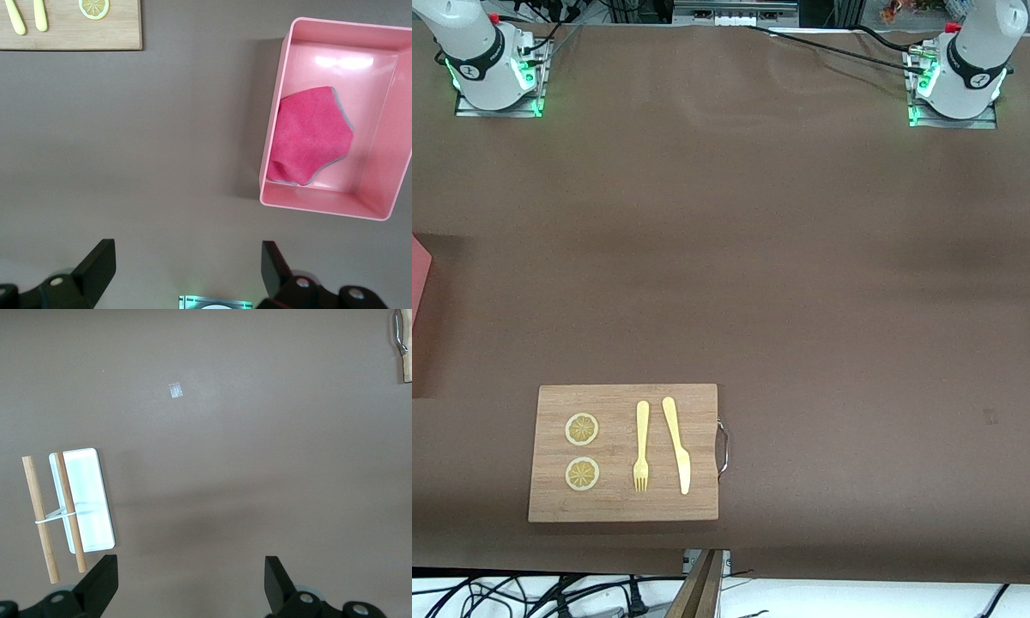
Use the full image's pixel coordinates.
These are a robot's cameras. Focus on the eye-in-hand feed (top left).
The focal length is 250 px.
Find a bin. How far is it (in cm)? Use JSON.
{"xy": [380, 129], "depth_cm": 50.0}
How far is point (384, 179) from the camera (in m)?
0.473
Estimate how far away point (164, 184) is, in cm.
57.9
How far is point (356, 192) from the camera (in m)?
0.543
